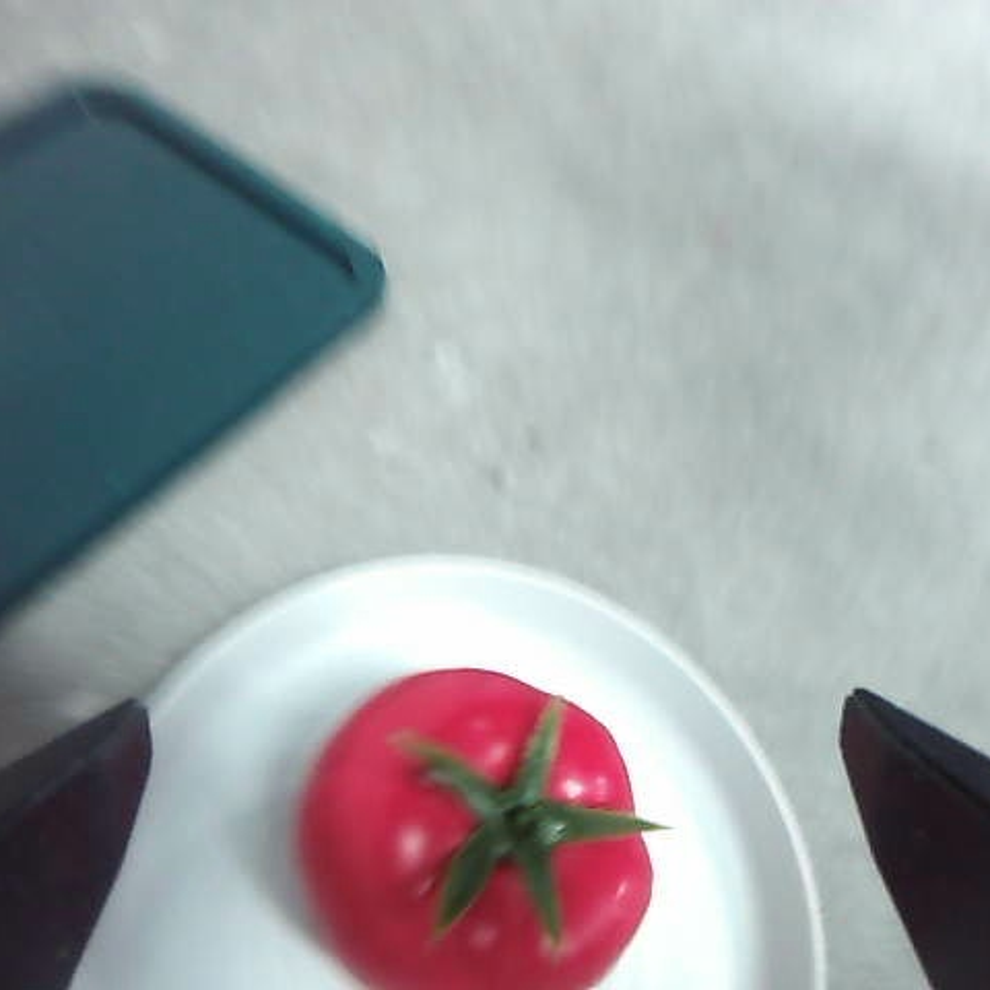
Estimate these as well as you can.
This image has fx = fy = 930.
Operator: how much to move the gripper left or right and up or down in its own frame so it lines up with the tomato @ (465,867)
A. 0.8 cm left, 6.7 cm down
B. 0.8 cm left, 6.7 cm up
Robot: A.
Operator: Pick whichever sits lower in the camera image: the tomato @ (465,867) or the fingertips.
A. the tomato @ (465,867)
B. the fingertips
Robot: A.
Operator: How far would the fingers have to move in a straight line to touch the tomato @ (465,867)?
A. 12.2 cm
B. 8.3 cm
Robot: B.
